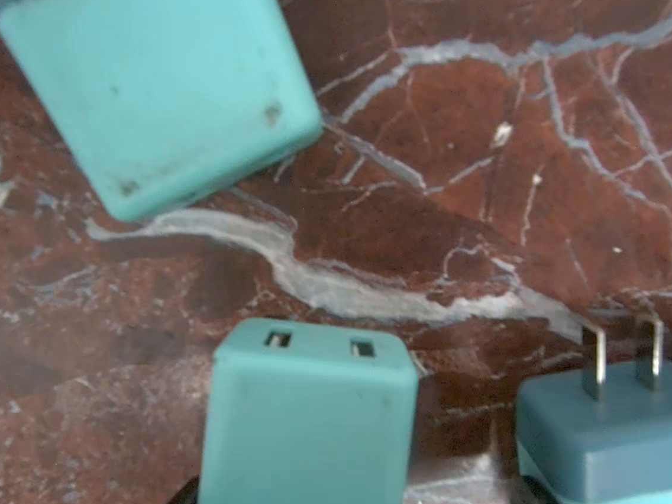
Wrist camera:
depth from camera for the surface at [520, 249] Somewhere near 9.5 centimeters.
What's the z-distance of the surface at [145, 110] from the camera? The camera is 6.8 centimeters from the surface at [145, 110].
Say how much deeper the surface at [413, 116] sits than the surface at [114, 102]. Looks like 2.4 centimeters.
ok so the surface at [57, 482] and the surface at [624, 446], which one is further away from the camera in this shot The surface at [57, 482] is deeper.
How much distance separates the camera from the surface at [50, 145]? About 9.3 centimeters.
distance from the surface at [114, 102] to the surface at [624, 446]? Just about 10.9 centimeters.
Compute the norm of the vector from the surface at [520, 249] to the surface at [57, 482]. I'd say 13.0 centimeters.
